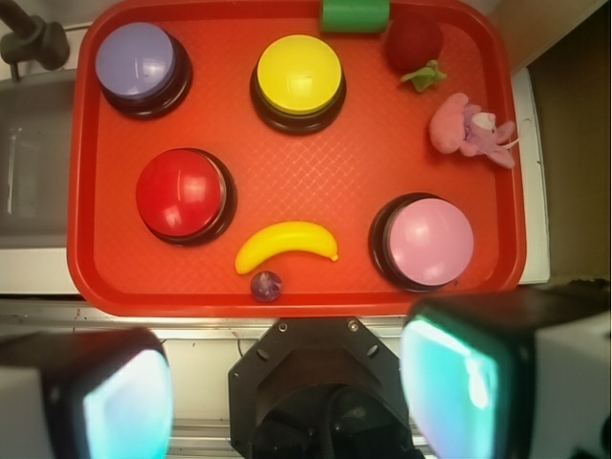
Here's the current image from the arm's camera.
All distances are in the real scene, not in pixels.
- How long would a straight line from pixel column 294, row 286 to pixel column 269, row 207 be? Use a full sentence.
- The distance of pixel column 294, row 286 from pixel column 269, row 207 is about 7.2 cm.
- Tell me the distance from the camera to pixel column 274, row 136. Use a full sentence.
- From where the picture was taken, pixel column 274, row 136 is about 28.3 cm away.
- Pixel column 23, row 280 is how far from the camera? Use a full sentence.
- The range from the camera to pixel column 23, row 280 is 28.0 cm.
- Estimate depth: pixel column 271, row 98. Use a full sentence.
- Pixel column 271, row 98 sits 25.4 cm from the camera.
